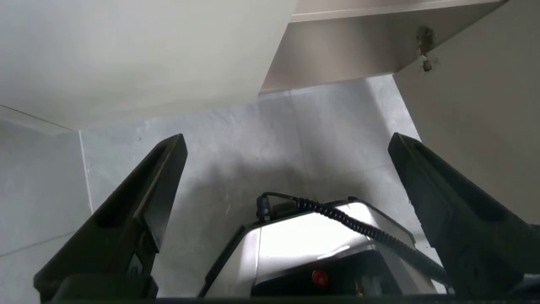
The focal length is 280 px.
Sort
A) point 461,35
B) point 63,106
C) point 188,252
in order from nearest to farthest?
point 63,106 < point 461,35 < point 188,252

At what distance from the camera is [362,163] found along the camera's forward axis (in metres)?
0.770

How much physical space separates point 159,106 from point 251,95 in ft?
0.615

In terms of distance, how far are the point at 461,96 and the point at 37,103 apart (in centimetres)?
72.3

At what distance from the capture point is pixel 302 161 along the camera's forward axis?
74.1 centimetres

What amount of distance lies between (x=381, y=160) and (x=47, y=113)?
75.6 centimetres

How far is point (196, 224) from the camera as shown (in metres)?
0.679

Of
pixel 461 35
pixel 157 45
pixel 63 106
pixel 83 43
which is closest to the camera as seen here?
pixel 83 43

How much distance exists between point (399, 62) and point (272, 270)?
0.559 meters

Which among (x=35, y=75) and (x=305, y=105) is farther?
(x=305, y=105)

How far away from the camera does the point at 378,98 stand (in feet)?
2.623

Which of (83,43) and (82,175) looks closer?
(83,43)

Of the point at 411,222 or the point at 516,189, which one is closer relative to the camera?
the point at 516,189

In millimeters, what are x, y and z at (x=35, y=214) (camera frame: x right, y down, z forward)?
(-395, 99, 463)

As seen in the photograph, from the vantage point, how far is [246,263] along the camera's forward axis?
46.4cm

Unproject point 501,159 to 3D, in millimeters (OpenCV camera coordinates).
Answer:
(448, 5, 521)

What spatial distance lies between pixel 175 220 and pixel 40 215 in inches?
10.50

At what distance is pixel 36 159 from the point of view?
0.484m

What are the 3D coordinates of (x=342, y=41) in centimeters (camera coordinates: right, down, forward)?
(17.7, -27.4, 65.4)

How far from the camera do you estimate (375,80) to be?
31.75 inches

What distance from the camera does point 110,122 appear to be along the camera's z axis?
525mm

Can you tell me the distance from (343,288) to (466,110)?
424mm

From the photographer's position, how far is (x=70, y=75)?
0.322 meters
